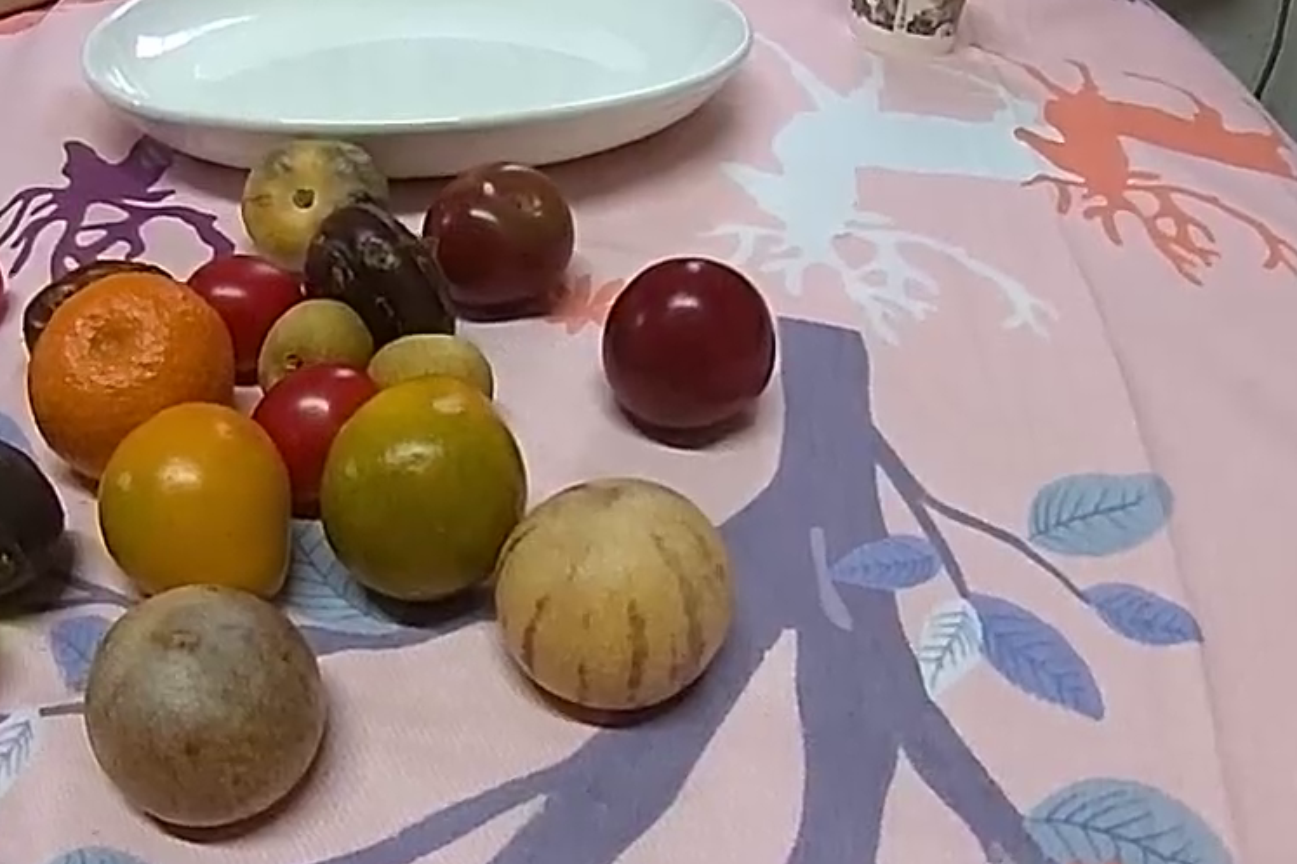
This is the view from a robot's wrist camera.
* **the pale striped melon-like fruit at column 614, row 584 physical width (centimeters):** 4.1
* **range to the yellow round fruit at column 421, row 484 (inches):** 7.4
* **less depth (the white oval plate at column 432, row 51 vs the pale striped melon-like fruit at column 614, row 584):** pale striped melon-like fruit
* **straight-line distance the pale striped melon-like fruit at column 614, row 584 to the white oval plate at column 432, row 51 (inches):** 12.8
